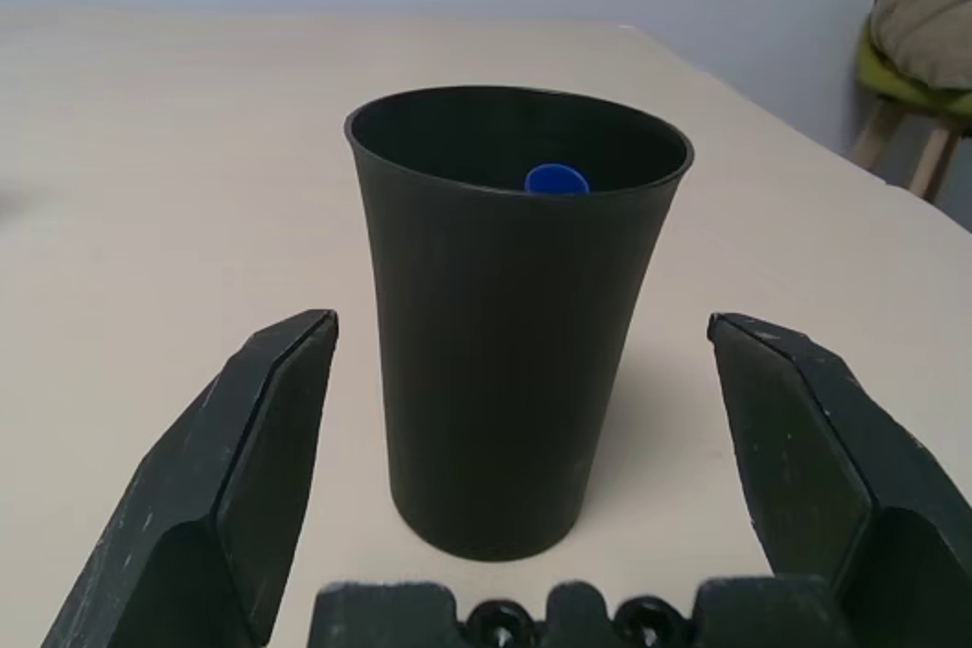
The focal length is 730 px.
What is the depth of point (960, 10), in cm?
119.1
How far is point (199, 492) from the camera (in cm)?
8.1
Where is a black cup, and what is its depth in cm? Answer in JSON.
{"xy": [507, 286], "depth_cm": 15.4}
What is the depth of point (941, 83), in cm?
119.4
